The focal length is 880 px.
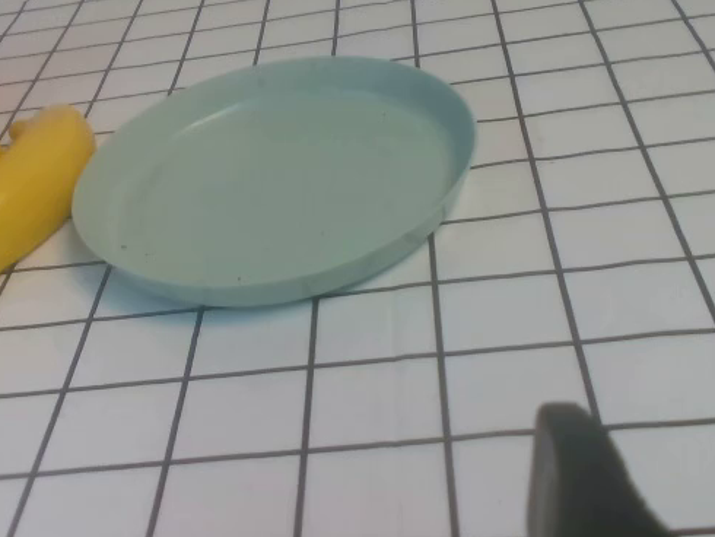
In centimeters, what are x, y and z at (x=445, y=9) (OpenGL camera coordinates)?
(5.6, 16.6, -57.8)

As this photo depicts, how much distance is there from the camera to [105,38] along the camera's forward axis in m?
0.63

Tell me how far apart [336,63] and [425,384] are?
0.24 metres

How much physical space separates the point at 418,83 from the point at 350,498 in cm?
25.2

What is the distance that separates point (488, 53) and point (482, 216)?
0.530ft

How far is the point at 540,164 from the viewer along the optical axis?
1.382ft

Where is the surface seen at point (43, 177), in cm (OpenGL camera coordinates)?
(-15.0, 4.3, -42.4)

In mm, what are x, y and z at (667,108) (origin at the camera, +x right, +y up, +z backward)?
(151, 78, -441)

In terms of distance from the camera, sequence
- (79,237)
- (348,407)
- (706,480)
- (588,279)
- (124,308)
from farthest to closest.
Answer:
(79,237)
(124,308)
(588,279)
(348,407)
(706,480)

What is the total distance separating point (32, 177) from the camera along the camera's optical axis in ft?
1.38

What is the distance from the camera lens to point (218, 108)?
495 millimetres

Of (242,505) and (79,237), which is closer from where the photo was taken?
(242,505)

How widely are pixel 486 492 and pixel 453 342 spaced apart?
0.234ft

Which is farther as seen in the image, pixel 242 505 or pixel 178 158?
pixel 178 158

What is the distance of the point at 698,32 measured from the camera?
0.50 meters

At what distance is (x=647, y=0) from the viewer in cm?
53.9

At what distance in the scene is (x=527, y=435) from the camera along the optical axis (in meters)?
0.29

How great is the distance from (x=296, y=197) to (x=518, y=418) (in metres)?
0.17

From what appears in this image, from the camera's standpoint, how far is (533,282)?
1.167 ft

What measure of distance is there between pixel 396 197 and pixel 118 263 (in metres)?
0.13

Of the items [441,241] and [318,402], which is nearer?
[318,402]

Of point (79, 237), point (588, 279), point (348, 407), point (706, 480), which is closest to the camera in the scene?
point (706, 480)

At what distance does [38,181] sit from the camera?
16.62 inches
